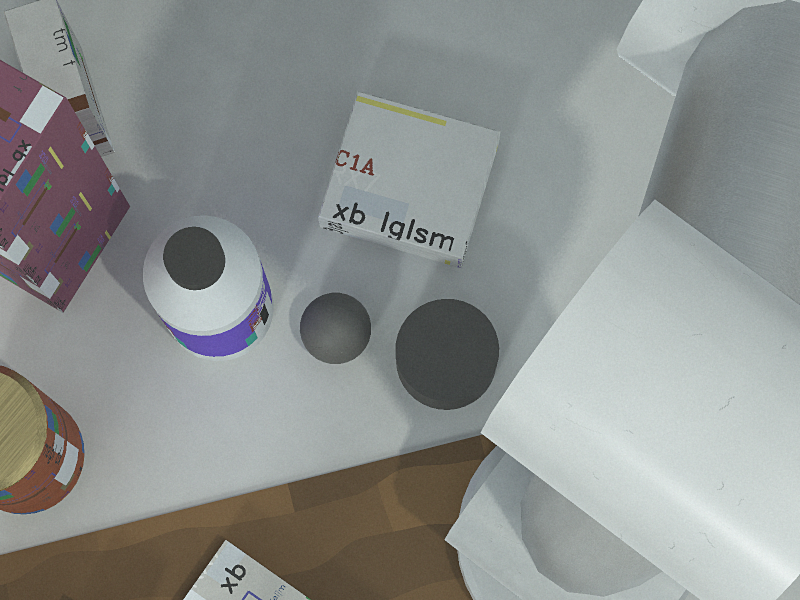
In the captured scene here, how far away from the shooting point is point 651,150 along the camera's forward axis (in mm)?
1134

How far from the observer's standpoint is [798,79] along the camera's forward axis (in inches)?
28.95

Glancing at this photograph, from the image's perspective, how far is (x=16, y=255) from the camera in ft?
3.218

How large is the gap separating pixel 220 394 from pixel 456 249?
156 millimetres

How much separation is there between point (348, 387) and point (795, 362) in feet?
1.671

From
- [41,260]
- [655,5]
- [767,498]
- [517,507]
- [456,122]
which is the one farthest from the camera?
[456,122]

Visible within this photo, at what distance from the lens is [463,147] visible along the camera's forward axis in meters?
1.108

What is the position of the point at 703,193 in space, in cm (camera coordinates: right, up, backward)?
(10.6, 3.7, -69.2)

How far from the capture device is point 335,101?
3.745 feet

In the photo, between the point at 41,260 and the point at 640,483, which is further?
the point at 41,260

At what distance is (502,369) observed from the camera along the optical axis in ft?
3.642

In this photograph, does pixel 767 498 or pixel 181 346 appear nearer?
pixel 767 498

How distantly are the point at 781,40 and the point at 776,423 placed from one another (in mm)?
195

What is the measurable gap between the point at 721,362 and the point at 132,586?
54.6 centimetres

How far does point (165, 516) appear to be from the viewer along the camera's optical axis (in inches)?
43.01

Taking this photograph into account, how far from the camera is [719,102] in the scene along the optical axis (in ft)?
2.395

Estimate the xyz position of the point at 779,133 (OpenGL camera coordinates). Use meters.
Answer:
(0.137, 0.060, -0.712)

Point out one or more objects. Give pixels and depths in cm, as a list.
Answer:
- ball [335,328]: 107.5 cm
- box [409,179]: 110.4 cm
